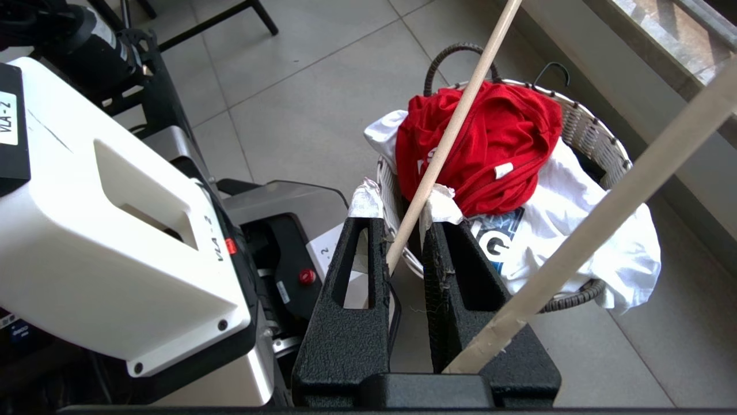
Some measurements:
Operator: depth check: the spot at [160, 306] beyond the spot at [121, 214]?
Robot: yes
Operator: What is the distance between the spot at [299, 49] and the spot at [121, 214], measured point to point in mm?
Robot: 1097
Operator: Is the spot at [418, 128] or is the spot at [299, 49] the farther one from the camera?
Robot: spot at [299, 49]
